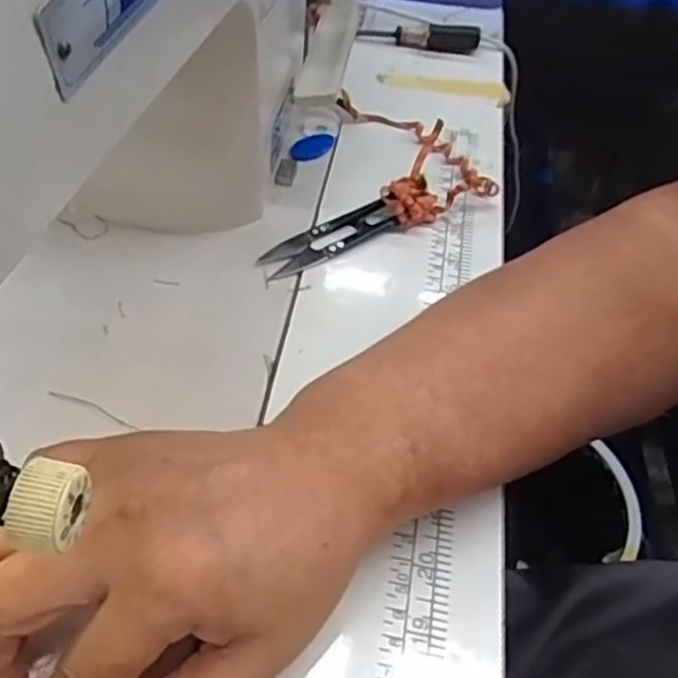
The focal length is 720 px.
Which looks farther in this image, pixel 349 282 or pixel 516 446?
pixel 349 282

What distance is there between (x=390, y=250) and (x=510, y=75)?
9.86 inches

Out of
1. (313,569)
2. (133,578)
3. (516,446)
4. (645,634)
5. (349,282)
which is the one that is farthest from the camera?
(645,634)

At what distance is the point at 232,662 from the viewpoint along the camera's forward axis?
0.233 meters

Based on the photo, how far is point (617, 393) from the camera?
0.990 ft

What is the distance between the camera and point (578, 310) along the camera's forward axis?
304 mm

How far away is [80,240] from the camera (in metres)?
0.387

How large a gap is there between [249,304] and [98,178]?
0.106m

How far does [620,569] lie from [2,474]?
41.9 cm

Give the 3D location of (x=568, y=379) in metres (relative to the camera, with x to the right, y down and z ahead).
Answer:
(0.091, 0.016, 0.292)

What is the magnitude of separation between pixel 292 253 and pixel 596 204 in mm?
671

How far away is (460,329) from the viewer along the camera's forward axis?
0.299 meters

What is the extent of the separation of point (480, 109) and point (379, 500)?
1.116 feet

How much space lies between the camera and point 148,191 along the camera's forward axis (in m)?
0.381

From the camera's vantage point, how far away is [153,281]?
14.61 inches

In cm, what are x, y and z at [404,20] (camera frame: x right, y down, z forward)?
(5.1, -24.5, 54.7)

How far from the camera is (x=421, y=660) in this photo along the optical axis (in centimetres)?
26.2

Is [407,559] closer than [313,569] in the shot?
No

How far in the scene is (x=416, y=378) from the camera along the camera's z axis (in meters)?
0.277

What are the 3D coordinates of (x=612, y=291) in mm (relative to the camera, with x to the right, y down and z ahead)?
(114, -20, 306)

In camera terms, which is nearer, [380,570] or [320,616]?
[320,616]

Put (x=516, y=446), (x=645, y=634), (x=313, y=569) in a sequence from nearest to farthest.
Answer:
1. (x=313, y=569)
2. (x=516, y=446)
3. (x=645, y=634)
